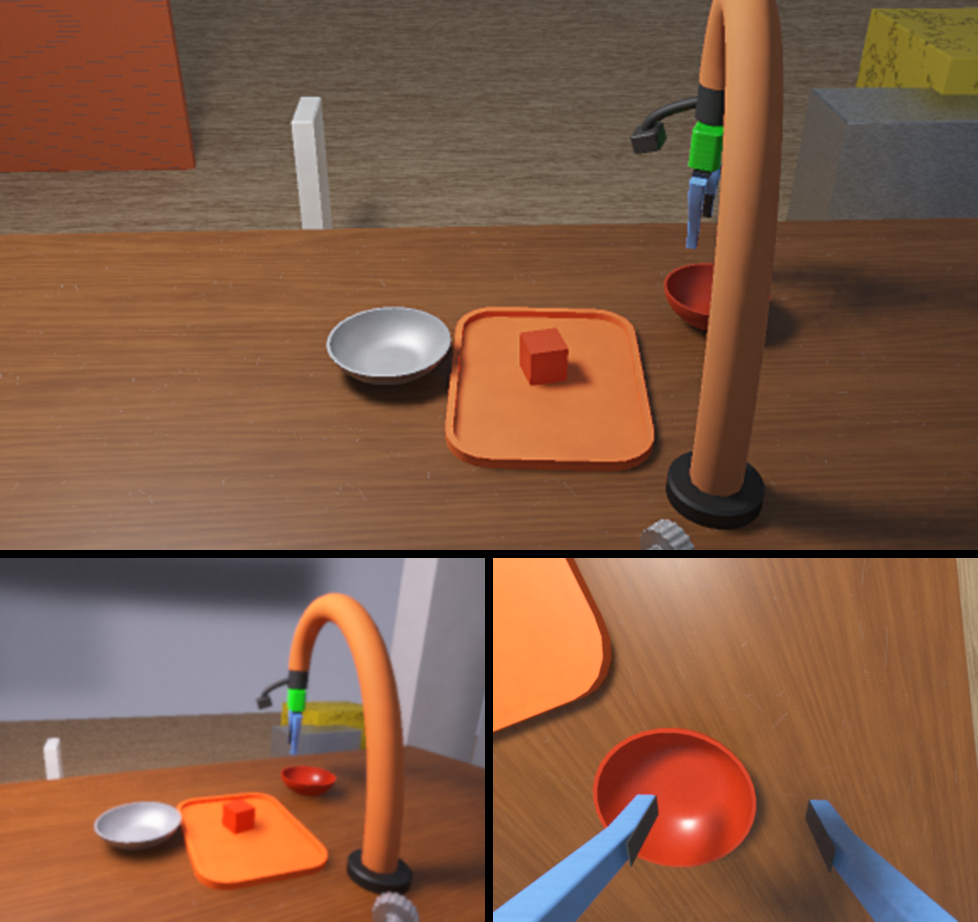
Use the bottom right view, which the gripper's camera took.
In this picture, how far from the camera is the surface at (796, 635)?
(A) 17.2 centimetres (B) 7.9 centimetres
A
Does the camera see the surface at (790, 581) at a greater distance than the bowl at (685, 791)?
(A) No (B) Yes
A
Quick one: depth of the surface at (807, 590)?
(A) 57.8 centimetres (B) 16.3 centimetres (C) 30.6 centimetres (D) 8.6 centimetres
B
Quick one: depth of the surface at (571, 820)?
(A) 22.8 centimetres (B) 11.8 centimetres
A
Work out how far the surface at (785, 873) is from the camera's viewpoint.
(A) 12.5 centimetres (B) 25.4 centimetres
B
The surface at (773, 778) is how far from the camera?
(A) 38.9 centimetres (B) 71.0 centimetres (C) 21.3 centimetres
C
